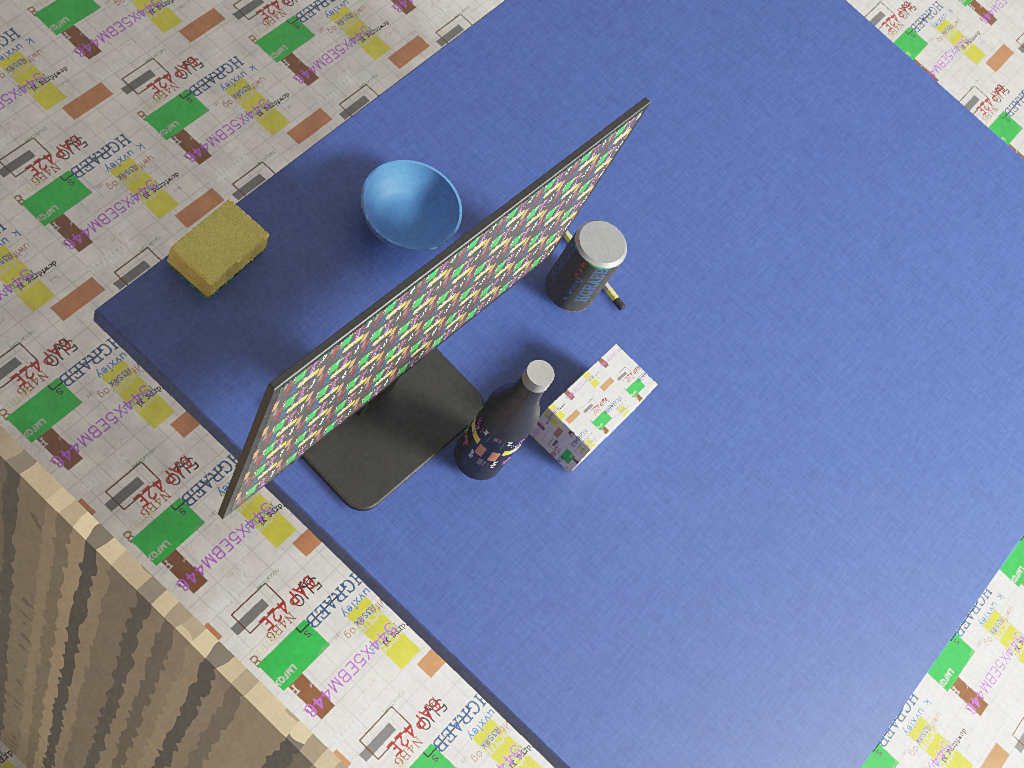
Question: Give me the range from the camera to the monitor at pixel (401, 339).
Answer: 1.54 meters

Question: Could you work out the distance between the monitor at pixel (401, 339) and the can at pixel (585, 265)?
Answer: 0.36 meters

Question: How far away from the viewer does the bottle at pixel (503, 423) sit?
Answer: 1.66 meters

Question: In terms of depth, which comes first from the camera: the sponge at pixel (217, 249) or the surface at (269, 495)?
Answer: the sponge at pixel (217, 249)

